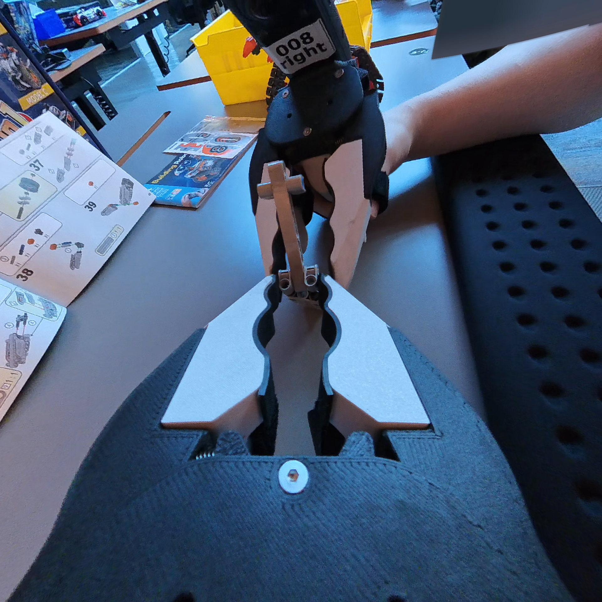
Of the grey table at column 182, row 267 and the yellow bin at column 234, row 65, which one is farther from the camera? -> the yellow bin
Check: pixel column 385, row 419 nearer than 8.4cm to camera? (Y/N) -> Y
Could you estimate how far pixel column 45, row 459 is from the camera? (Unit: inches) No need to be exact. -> 7in
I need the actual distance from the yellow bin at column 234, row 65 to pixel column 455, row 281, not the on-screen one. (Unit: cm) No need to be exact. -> 54cm
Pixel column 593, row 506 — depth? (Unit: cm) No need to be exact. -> 11cm
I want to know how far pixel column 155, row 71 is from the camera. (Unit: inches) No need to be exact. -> 137in
